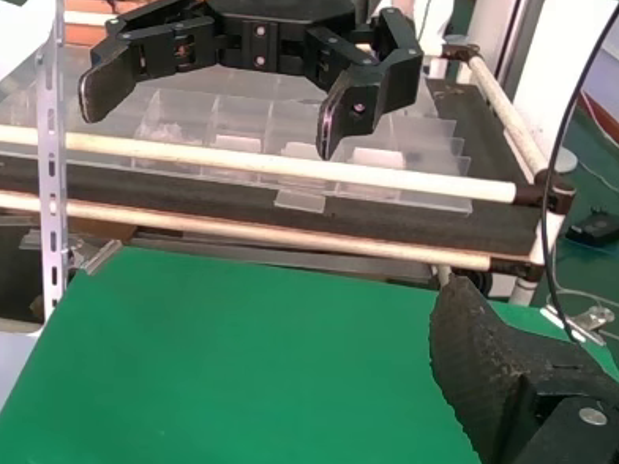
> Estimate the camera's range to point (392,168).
I'd say 1076 mm.
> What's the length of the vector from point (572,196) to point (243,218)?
Around 473 mm.
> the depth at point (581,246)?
2948 mm or so.
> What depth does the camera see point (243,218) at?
1084 mm from the camera.
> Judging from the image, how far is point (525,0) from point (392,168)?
They're about 1293 mm apart.
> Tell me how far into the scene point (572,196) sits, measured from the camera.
Roughly 1069 mm from the viewpoint.
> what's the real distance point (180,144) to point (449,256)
The distance is about 445 mm.
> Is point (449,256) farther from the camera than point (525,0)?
nope
